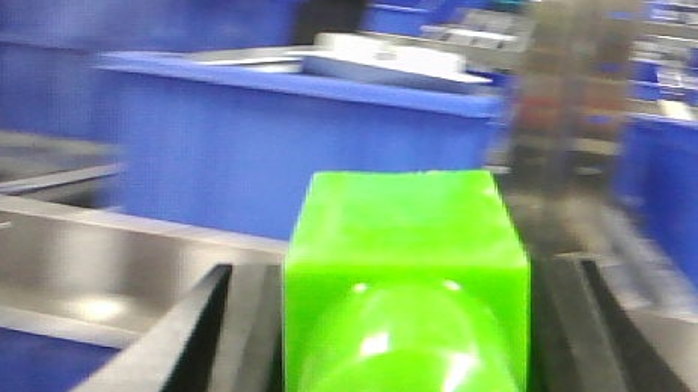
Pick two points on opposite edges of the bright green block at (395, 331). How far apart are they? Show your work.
Physical size: about 3.1 cm
Edge pixels: (284, 331), (529, 331)
Size in the image = 529 - 284 = 245 px
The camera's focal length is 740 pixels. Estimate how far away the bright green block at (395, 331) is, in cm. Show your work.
Distance from the camera = focal length * physical size / size in the image = 740 * 3.1 / 245 = 9.4 cm
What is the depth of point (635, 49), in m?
0.717
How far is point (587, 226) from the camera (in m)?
0.751
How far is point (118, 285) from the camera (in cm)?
67.0
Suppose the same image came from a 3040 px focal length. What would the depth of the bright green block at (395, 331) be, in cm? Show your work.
Distance from the camera = focal length * physical size / size in the image = 3040 * 3.1 / 245 = 38.5 cm
